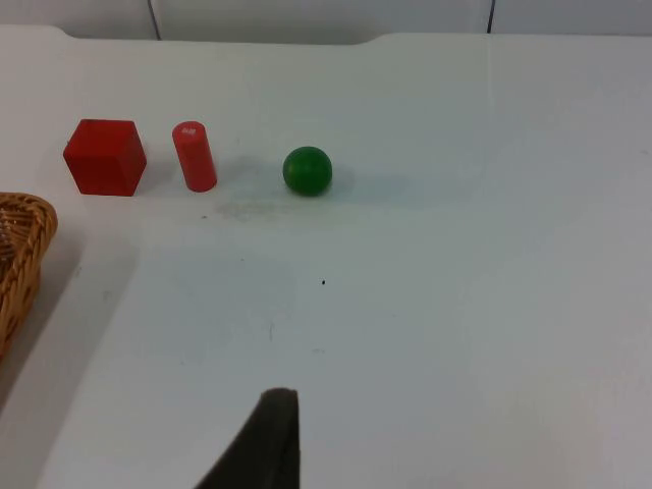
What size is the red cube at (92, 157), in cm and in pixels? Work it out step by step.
Actual size ~ 7.3 cm
Endpoints: (63, 156), (145, 159)
Size in pixels = sqrt((145 - 63)**2 + (159 - 156)**2) = 82 px
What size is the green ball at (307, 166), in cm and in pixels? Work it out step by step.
Actual size ~ 4.2 cm
Endpoints: (307, 147), (307, 195)
Size in pixels = 195 - 147 = 48 px
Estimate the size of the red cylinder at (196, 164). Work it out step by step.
Actual size ~ 6.4 cm
Endpoints: (186, 122), (203, 191)
Size in pixels = sqrt((203 - 186)**2 + (191 - 122)**2) = 71 px
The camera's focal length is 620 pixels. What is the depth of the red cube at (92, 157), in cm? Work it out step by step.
Distance from the camera = focal length * actual size / size in pixels = 620 * 7.3 / 82 = 55.2 cm
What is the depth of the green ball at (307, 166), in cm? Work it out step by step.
Distance from the camera = focal length * actual size / size in pixels = 620 * 4.2 / 48 = 54.2 cm
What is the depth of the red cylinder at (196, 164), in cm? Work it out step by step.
Distance from the camera = focal length * actual size / size in pixels = 620 * 6.4 / 71 = 55.9 cm
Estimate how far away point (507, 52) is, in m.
0.70
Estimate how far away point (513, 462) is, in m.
0.40
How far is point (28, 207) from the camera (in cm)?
47.3
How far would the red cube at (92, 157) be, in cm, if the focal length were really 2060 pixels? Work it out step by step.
Distance from the camera = focal length * actual size / size in pixels = 2060 * 7.3 / 82 = 183.4 cm
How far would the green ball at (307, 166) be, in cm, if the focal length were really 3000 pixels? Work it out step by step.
Distance from the camera = focal length * actual size / size in pixels = 3000 * 4.2 / 48 = 262.5 cm
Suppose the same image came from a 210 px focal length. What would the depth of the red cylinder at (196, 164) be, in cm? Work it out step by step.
Distance from the camera = focal length * actual size / size in pixels = 210 * 6.4 / 71 = 18.9 cm
